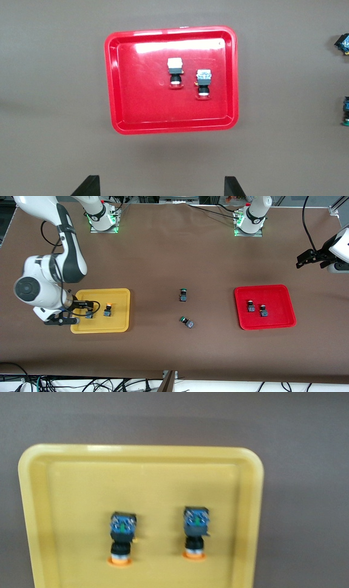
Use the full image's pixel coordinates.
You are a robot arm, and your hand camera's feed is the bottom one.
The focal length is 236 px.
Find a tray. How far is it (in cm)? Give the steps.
Location: (76, 523)
Endpoints: (26, 531), (257, 535)
Span in pixels = √((257 - 26)² + (535 - 531)²) = 231 px
Real span ≈ 33.5 cm
Depth = focal length × real span / span in pixels = 236 × 33.5 / 231 = 34.2 cm
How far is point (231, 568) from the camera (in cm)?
39.6
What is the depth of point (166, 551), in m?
0.380
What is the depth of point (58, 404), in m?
0.318
